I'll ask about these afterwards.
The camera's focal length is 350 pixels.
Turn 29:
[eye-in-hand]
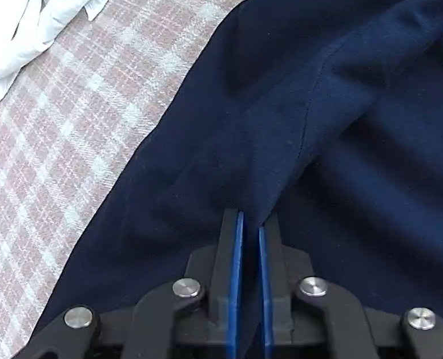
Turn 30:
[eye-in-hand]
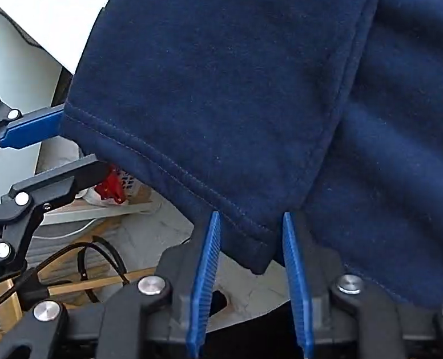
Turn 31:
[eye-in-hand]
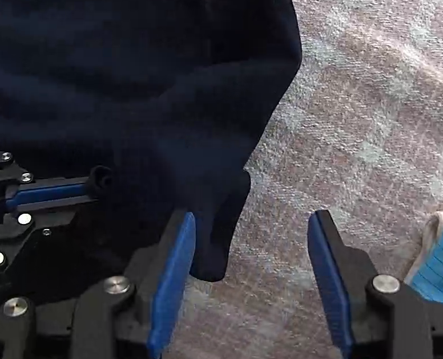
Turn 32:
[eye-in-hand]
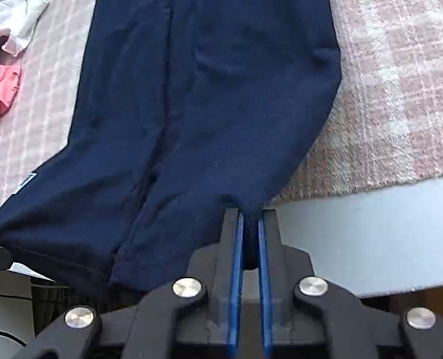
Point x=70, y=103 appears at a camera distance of 37 cm.
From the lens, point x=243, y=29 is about 25 cm away.
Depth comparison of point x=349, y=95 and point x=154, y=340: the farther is point x=349, y=95.
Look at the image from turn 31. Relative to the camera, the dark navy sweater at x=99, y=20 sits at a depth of 21 cm.
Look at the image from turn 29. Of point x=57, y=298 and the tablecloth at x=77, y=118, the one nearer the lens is point x=57, y=298.
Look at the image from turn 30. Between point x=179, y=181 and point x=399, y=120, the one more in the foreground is point x=399, y=120.
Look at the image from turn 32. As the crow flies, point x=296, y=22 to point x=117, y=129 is 18 cm.
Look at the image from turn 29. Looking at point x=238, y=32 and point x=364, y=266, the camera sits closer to point x=364, y=266.
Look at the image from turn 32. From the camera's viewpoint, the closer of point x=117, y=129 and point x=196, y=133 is point x=196, y=133.
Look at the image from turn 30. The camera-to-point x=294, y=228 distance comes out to 11 cm.
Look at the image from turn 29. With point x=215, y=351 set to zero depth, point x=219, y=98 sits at 11 cm.
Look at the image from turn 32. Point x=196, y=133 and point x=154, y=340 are 21 cm apart.
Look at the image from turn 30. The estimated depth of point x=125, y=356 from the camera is 6 cm.
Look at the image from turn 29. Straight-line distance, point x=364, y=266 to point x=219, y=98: 11 cm.
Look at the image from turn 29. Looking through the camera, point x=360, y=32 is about 15 cm away.
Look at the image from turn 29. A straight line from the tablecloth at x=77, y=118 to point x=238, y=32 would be 13 cm long.
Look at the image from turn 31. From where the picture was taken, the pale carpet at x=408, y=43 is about 18 cm away.
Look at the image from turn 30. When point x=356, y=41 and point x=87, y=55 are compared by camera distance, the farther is point x=87, y=55.
